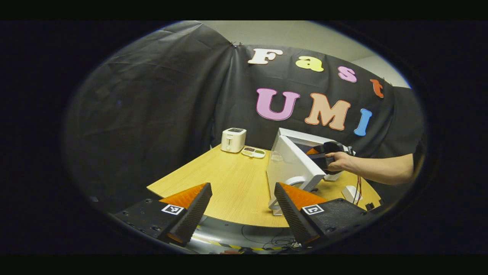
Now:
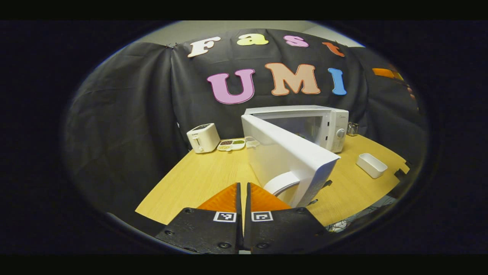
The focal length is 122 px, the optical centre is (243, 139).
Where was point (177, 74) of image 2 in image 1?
[232, 75]
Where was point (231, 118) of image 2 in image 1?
[261, 130]
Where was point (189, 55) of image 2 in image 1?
[249, 61]
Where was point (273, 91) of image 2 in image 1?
[306, 119]
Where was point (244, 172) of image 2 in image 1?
[259, 177]
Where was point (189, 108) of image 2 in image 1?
[229, 109]
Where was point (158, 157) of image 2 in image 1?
[186, 141]
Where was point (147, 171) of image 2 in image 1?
[172, 149]
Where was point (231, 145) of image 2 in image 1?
[253, 153]
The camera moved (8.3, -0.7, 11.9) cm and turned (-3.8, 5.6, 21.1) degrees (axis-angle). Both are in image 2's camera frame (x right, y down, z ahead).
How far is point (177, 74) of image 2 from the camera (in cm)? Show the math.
In image 1: (232, 75)
Lens distortion: too large to triangulate
Depth by eye: about 63.1 cm
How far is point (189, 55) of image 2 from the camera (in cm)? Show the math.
In image 1: (249, 61)
Lens distortion: too large to triangulate
Depth by eye: about 58.7 cm
